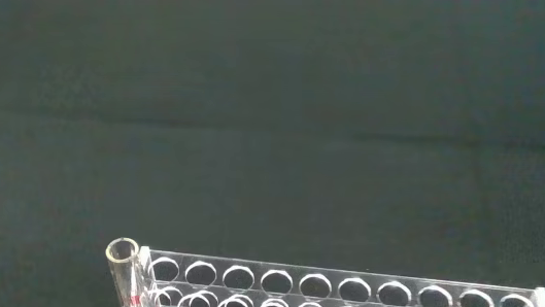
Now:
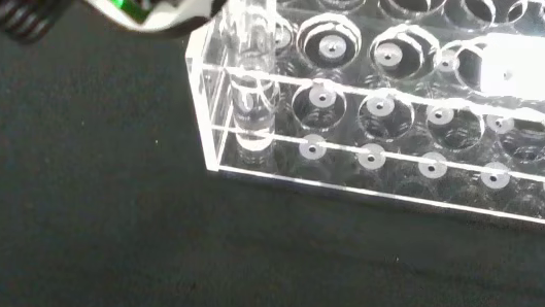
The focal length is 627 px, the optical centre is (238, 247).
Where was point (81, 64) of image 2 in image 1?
out of view
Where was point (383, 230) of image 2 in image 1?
out of view
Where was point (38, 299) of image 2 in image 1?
out of view
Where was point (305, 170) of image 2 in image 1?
out of view
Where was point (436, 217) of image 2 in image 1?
out of view
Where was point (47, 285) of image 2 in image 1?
out of view
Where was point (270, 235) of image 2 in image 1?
out of view
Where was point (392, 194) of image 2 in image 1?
out of view
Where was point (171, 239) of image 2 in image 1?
out of view
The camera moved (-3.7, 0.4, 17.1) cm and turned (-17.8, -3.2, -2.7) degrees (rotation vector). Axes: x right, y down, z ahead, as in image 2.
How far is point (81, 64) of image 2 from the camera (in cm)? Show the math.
Same point in image 1: out of view, so can't triangulate
Estimated depth ≈ 28.0 cm
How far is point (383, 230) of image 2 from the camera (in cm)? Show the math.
Same point in image 1: out of view, so can't triangulate
Estimated depth ≈ 25.1 cm
